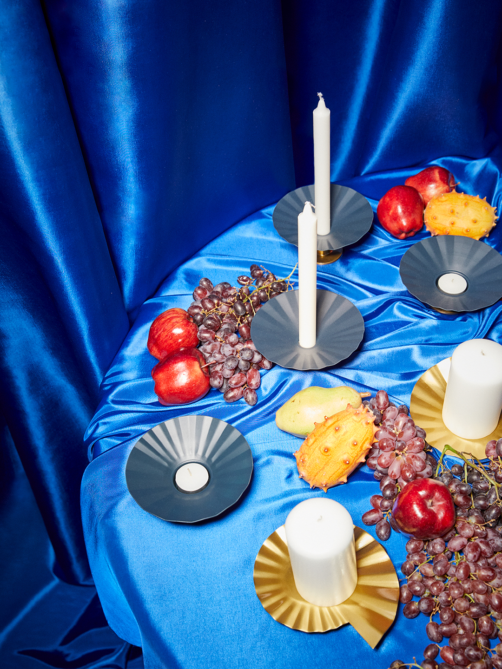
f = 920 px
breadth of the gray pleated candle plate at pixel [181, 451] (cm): 16
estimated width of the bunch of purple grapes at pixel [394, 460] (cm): 8
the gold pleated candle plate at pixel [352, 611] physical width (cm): 16
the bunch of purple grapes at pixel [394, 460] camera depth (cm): 109
